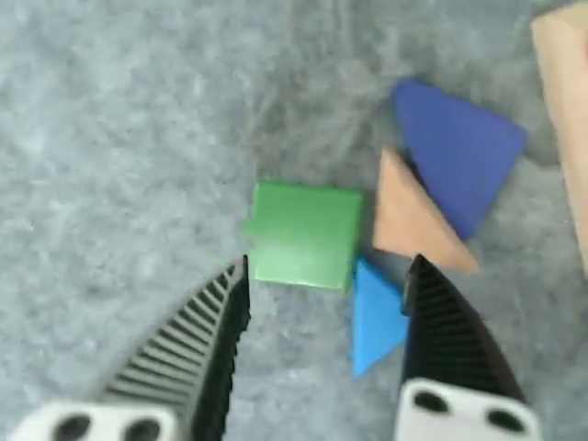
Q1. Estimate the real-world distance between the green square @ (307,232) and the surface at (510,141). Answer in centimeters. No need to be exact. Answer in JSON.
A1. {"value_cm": 6}

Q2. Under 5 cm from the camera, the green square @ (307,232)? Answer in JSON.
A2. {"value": false}

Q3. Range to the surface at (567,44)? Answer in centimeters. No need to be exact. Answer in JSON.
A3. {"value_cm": 11}

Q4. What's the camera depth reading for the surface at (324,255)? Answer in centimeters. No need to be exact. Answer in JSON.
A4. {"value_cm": 13}

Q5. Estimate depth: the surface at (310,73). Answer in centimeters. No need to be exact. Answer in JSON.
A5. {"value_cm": 12}

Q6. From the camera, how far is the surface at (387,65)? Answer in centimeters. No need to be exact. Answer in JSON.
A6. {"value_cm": 12}

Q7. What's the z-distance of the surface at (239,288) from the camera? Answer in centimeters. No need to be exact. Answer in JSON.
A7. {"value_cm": 11}

